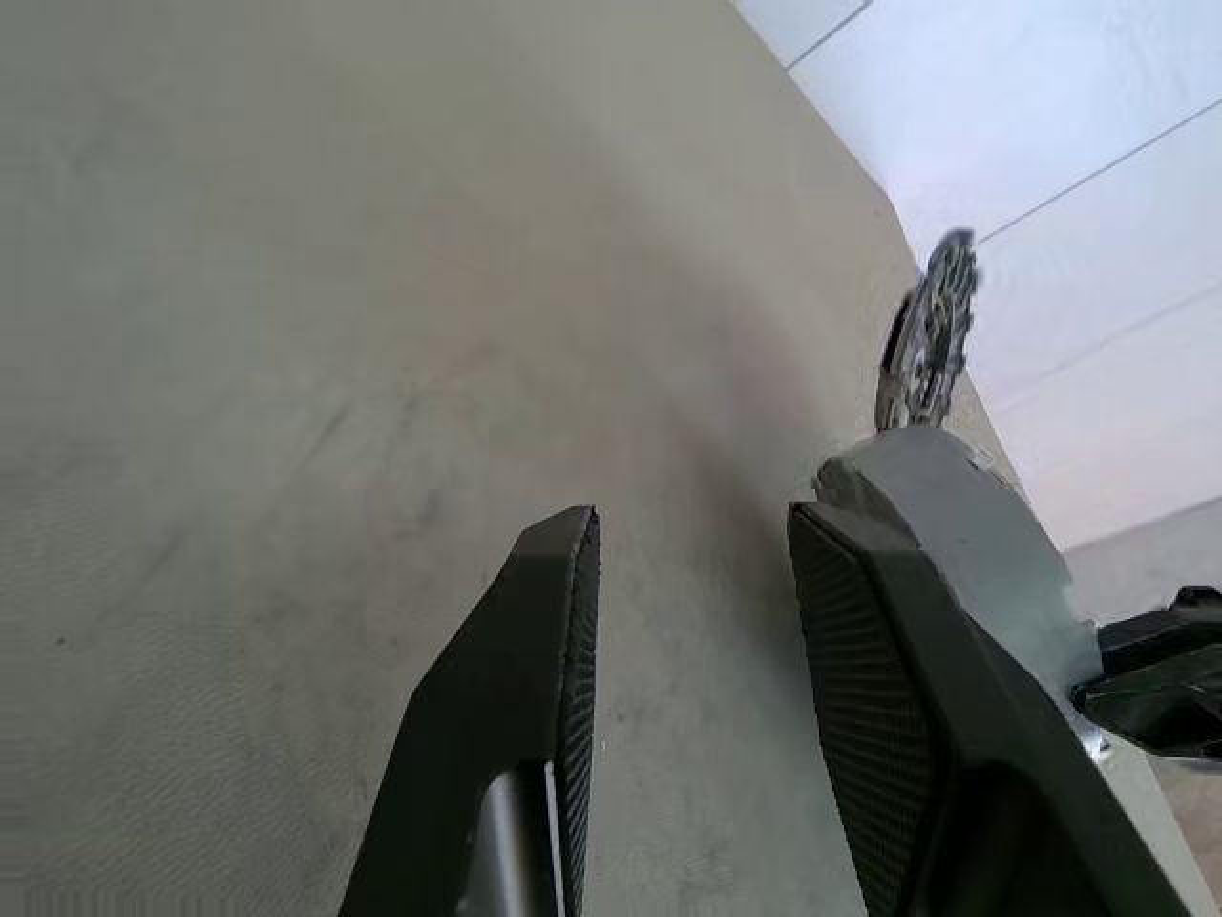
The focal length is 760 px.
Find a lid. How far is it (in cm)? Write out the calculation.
Location: (928, 346)
Edge pixels: (913, 424), (945, 234)
Size in the image = sqrt((945 - 913)^2 + (424 - 234)^2) = 193 px
Real size: about 6.1 cm
Distance from the camera = focal length * real size / size in the image = 760 * 6.1 / 193 = 24.0 cm
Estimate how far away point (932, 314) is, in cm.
23.1
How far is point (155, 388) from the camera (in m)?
0.114
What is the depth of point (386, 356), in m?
0.154
